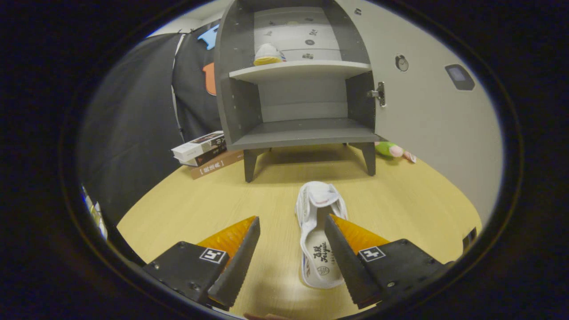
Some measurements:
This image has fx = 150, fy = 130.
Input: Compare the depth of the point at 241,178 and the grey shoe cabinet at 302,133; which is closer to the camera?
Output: grey shoe cabinet at 302,133
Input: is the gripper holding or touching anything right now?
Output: It isn't clearly holding anything; the jaws are open, with the right finger right next to or against a white shoe.
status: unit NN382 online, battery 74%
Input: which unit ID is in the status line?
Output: The unit ID is NN382.
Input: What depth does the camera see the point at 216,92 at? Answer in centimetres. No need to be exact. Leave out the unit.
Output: 25
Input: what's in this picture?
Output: A fisheye view of a light wood surface with a white shoe near two orange and black gripper fingers, and a small grey cabinet with an open door behind it.
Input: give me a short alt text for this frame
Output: Open robot gripper beside a white shoe in front of a small grey cabinet.
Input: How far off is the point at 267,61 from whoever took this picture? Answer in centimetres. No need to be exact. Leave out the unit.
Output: 25
